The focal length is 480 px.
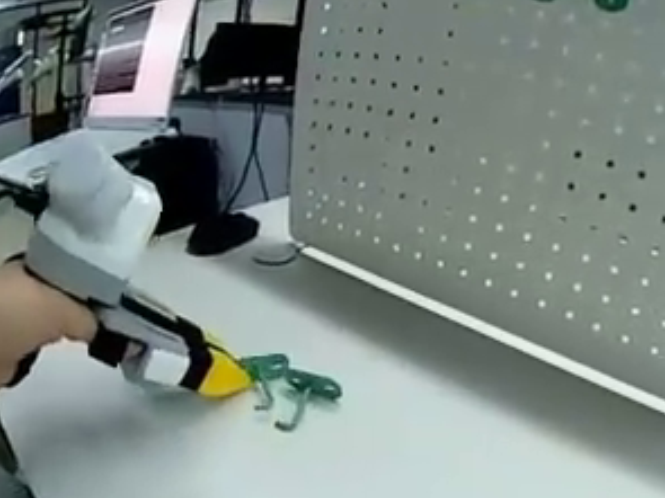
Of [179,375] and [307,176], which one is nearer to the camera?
[179,375]

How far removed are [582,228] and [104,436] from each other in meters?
0.384

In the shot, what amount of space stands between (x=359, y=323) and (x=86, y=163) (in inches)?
11.21

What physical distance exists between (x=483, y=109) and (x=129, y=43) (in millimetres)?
718

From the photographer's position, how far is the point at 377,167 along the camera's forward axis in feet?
1.500

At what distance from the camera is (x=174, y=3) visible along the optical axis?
698 millimetres

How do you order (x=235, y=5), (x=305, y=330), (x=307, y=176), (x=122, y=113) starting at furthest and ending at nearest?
(x=235, y=5) > (x=122, y=113) > (x=307, y=176) > (x=305, y=330)

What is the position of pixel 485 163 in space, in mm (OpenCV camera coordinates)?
(121, -73, 372)

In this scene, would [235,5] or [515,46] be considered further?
[235,5]

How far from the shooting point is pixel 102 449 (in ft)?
0.925

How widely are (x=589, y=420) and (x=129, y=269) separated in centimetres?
32.7

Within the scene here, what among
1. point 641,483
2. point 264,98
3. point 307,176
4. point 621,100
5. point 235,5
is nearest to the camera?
point 641,483

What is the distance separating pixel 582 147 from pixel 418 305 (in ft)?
0.729

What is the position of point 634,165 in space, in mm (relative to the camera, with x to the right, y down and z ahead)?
(205, -67, 283)

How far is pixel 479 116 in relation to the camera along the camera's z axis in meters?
0.366

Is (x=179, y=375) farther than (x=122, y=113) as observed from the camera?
No

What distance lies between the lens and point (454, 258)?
418mm

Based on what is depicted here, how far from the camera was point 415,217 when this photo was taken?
1.437 feet

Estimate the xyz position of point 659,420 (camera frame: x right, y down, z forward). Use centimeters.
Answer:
(25.0, 13.0, 28.8)

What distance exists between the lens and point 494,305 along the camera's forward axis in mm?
398

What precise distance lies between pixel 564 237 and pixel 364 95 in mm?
235

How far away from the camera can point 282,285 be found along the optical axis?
0.501m

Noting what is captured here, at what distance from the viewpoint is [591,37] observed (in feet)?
0.929
